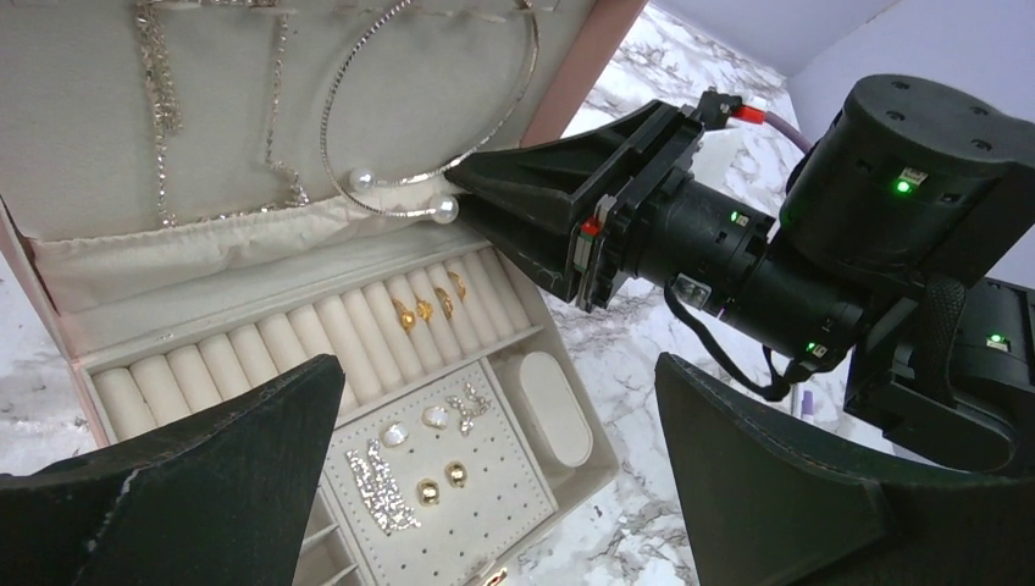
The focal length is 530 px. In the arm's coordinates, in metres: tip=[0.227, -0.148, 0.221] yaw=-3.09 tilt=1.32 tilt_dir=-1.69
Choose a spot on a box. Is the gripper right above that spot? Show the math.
Box: pixel (138, 287)
Where the gripper would land: (354, 431)
Offset right in the image ≈ -0.097 m
Offset up in the image ≈ 0.047 m
Image right, in the arm's axes = (cos(yaw), sin(yaw)) = (cos(-3.09), sin(-3.09)) = (-0.999, -0.052)
Image up, in the arm's axes = (-sin(yaw), cos(yaw)) = (0.052, -0.999)
Move = offset right · image right + offset up · image up = -0.097 · (-0.999, -0.052) + 0.047 · (0.052, -0.999) = (0.099, -0.042) m
New position = tip + move = (0.227, -0.148) + (0.099, -0.042) = (0.326, -0.190) m
Distance to move = √(0.099² + (-0.042)²) = 0.108 m
Lined up (within 0.02 m)? 0.108 ≥ 0.02, so no
